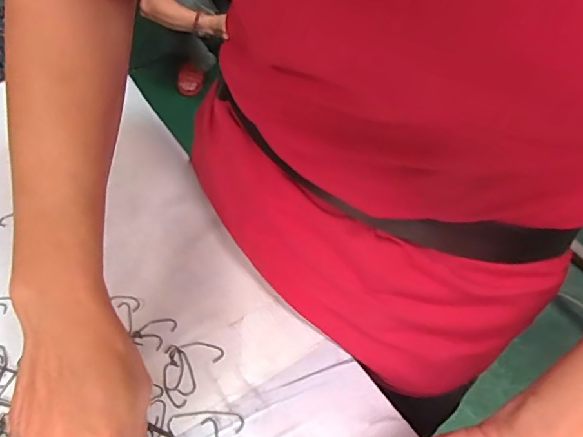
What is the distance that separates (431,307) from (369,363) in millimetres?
61

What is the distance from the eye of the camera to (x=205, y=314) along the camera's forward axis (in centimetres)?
35.8

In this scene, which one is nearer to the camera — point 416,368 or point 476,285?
point 476,285

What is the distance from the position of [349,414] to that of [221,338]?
0.329 ft

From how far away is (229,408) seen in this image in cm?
31.7

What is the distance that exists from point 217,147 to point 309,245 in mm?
106

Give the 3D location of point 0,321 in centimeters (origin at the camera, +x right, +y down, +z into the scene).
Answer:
(-22.4, 7.9, 34.4)

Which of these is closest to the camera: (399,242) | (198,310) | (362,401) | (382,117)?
(382,117)

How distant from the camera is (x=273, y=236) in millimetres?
320

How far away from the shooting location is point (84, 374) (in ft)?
0.768

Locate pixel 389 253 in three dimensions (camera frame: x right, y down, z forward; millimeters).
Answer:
(54, 21, 292)

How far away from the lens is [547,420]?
23.9 centimetres

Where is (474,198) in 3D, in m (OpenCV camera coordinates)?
(0.085, -0.008, 0.254)

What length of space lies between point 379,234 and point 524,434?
0.387 ft

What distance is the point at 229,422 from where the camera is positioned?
1.021ft

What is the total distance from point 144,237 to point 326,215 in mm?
172

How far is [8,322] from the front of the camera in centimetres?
34.4

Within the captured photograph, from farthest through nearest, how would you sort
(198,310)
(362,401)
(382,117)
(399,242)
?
(198,310) > (362,401) > (399,242) > (382,117)

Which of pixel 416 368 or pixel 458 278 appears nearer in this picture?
pixel 458 278

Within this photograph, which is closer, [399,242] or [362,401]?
[399,242]

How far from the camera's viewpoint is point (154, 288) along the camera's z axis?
368mm

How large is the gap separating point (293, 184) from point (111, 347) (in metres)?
0.140

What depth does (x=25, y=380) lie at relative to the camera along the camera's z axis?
240 millimetres
